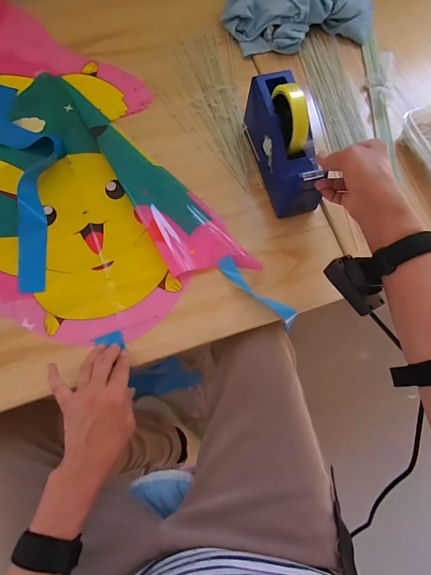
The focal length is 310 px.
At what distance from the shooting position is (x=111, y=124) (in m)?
0.533

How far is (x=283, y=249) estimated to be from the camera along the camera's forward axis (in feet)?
1.641

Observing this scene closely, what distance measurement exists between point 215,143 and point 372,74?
33.7cm

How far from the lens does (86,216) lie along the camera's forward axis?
50.2cm

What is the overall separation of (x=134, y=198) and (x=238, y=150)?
0.200 m

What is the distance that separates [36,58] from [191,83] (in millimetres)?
302

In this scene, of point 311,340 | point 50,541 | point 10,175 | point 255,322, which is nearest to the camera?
point 50,541

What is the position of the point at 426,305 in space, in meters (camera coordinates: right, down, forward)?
(0.189, 0.016, 0.278)

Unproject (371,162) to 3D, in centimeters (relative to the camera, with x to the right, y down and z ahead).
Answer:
(16.4, -13.1, 32.6)

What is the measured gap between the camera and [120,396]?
381 mm

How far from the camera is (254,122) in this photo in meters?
0.503

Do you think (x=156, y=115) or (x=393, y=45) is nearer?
(x=156, y=115)

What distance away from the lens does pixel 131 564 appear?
1.147 ft

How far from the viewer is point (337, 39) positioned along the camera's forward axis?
61.8 cm

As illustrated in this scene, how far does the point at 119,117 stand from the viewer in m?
0.556

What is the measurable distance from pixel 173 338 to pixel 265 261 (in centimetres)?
18.8

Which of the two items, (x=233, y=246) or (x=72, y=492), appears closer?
(x=72, y=492)

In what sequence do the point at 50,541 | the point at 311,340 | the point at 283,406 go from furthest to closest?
the point at 311,340
the point at 283,406
the point at 50,541

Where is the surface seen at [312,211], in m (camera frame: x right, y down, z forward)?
(0.164, -0.127, 0.522)

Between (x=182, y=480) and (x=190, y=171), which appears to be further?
(x=190, y=171)

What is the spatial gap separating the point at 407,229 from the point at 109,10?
682 millimetres

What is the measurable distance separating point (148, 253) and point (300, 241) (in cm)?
24.6

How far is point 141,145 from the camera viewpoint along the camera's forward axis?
0.534 metres
